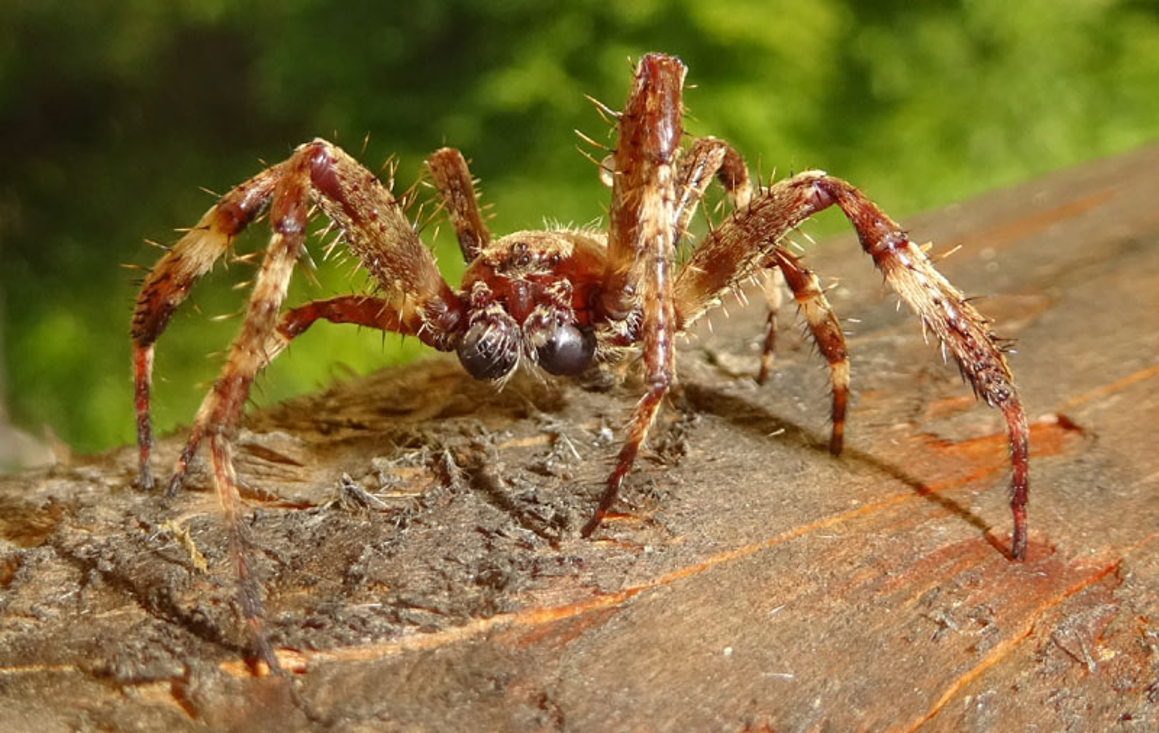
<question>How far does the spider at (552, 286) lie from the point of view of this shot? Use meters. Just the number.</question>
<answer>0.044</answer>
